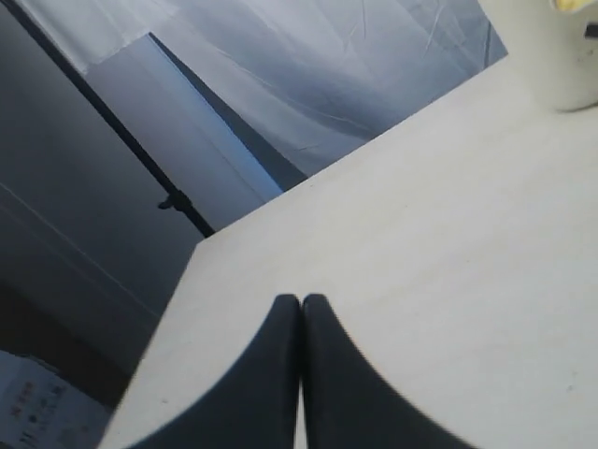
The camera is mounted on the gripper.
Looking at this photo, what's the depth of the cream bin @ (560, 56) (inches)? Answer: Approx. 15.9 in
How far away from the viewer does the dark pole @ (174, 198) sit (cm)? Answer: Approx. 85.6 cm
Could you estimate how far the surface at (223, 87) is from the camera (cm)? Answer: Approx. 91.0 cm
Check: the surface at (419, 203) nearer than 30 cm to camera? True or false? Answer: False
